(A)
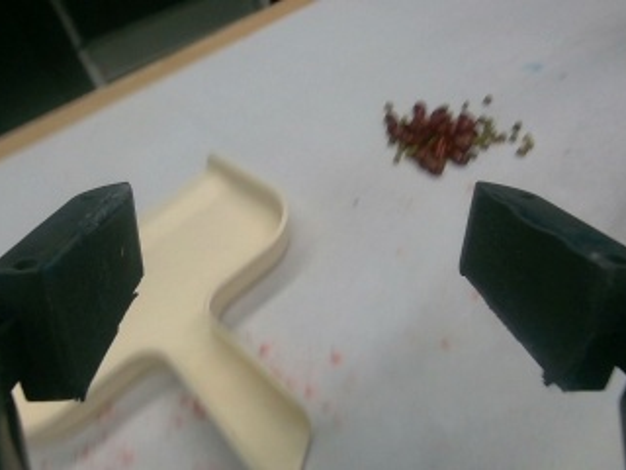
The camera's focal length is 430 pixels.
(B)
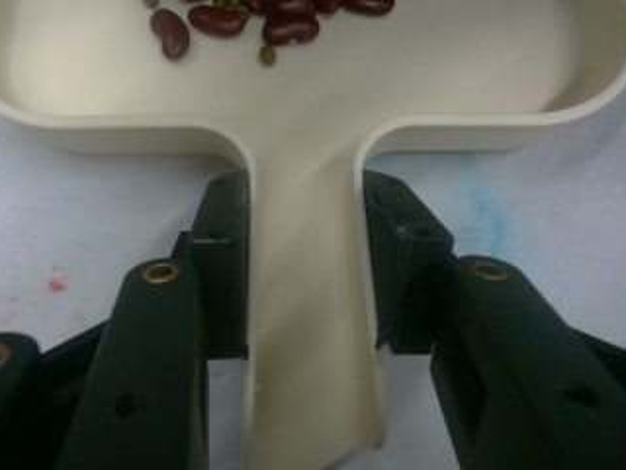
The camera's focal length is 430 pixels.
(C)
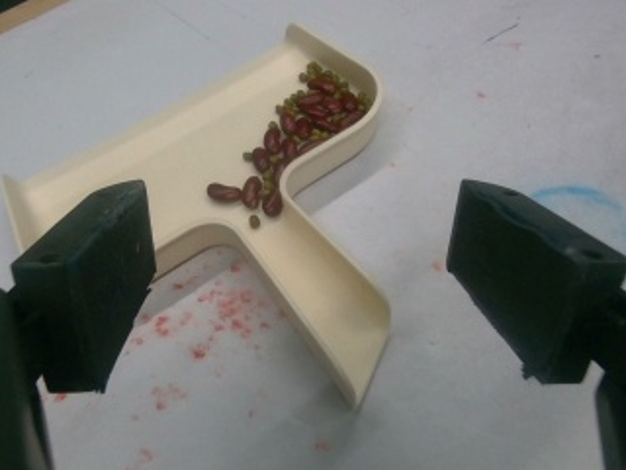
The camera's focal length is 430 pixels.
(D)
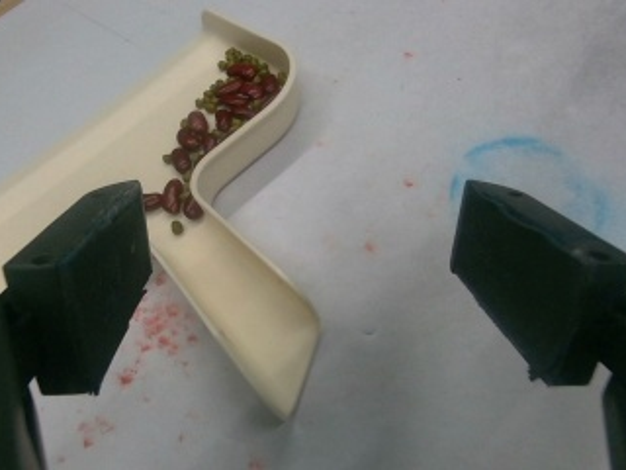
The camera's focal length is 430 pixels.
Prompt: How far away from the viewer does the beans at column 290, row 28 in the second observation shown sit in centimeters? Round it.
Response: ~12 centimetres.

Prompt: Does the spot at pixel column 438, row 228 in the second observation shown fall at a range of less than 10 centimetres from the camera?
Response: Yes.

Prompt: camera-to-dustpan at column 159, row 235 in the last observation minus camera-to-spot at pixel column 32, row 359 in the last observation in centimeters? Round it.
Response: ~10 centimetres.

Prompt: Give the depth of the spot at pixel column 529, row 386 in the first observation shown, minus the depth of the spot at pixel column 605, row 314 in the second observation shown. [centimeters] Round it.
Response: 5 centimetres.

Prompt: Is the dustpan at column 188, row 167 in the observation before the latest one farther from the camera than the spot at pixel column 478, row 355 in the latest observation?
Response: Yes.

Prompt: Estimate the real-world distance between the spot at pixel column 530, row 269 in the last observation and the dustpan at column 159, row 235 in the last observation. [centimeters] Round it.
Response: ~13 centimetres.

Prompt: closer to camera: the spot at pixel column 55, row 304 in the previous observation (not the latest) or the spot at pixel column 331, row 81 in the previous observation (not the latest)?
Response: The spot at pixel column 55, row 304 in the previous observation (not the latest).

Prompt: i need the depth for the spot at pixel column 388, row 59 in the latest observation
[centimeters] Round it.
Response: ~19 centimetres.

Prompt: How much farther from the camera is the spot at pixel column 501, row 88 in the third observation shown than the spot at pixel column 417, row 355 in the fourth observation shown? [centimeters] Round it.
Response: 9 centimetres.

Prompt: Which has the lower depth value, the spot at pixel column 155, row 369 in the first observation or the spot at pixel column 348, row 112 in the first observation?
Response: The spot at pixel column 155, row 369 in the first observation.

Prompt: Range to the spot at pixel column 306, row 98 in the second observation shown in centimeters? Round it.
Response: ~12 centimetres.

